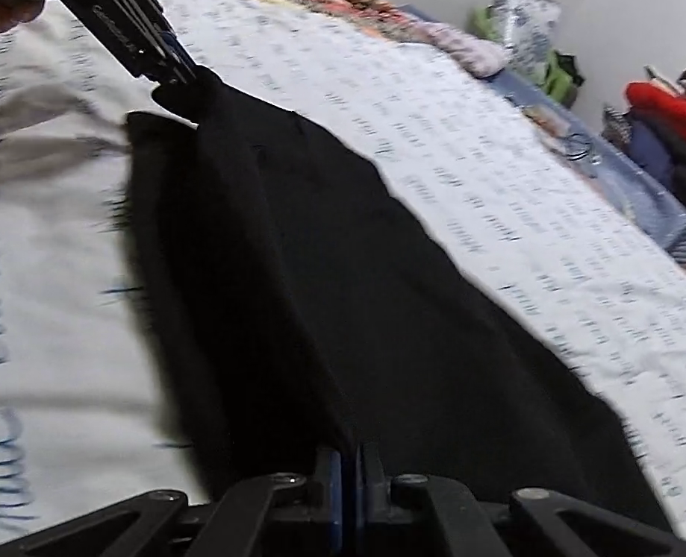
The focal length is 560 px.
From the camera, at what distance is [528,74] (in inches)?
107.12

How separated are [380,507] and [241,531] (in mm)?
29

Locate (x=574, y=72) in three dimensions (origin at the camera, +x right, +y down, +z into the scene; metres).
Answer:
(1.361, -1.251, 2.958)

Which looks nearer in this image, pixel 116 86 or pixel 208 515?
pixel 208 515

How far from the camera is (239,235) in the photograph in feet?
0.72

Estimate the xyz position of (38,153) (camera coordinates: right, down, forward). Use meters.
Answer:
(-0.162, -0.070, 0.261)

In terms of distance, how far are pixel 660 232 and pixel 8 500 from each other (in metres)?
1.45

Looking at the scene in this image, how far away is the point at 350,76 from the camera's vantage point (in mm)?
682

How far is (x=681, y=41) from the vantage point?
248.1 cm

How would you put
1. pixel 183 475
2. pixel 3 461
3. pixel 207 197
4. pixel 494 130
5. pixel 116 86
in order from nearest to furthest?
pixel 3 461 < pixel 183 475 < pixel 207 197 < pixel 116 86 < pixel 494 130

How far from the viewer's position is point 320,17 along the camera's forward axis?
1.06m

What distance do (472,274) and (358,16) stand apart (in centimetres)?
121.6

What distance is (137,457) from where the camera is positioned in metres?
0.16

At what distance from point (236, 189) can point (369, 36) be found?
92.5 centimetres

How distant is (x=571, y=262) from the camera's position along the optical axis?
510 millimetres

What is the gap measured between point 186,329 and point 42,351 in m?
0.06

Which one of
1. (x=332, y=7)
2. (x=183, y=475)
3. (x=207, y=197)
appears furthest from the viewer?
(x=332, y=7)

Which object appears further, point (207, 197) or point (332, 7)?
point (332, 7)

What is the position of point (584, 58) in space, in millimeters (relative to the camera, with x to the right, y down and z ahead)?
(1441, -1356, 2955)

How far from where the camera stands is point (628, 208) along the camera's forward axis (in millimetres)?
1196

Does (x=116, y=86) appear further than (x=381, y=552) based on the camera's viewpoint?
Yes

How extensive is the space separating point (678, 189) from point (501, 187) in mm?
1813

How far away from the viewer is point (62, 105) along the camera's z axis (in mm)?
312
